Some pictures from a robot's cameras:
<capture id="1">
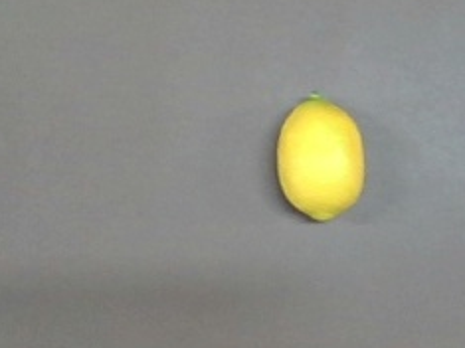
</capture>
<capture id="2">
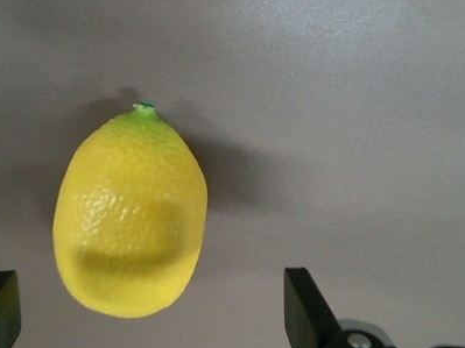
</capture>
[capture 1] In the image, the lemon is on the right.
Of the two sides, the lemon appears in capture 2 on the left.
